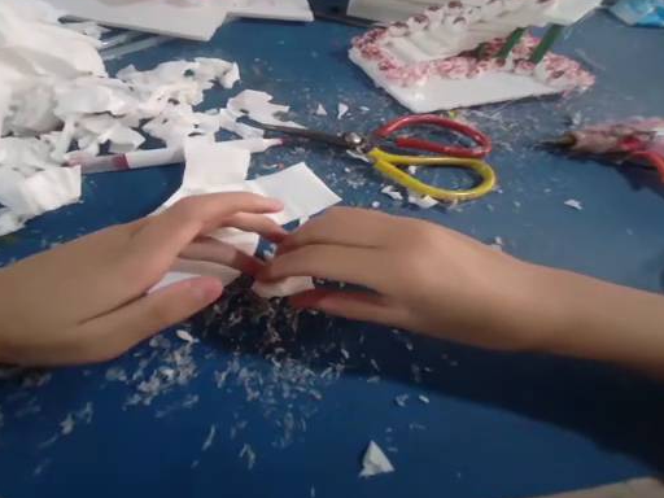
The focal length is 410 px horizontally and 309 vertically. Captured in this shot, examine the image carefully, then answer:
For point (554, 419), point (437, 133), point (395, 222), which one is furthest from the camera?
point (437, 133)

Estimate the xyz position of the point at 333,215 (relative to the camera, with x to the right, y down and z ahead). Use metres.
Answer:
(0.001, -0.020, 0.186)

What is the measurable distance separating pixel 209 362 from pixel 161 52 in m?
0.302

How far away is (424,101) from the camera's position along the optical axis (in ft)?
1.042

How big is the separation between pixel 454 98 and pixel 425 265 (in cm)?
24.7

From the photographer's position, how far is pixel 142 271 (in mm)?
149

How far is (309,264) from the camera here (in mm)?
173

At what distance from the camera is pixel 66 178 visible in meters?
0.201

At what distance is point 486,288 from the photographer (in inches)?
6.49

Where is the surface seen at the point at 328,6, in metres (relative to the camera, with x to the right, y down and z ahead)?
(0.001, -0.339, 0.381)

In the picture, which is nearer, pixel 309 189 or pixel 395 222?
pixel 395 222

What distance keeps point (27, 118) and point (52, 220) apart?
0.085 m

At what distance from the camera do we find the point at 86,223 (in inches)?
8.29

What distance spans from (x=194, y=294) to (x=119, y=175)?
13.6cm

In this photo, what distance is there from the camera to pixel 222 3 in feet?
1.029

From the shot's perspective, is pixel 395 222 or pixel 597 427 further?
pixel 597 427

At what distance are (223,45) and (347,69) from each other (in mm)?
114

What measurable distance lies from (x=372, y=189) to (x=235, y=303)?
0.128 m

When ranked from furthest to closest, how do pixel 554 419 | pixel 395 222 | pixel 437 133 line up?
pixel 437 133
pixel 554 419
pixel 395 222

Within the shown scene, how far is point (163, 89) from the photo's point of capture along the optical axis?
0.823ft

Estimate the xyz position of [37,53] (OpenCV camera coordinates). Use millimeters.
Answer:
(-179, -156, 206)

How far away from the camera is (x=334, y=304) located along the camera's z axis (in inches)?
7.63
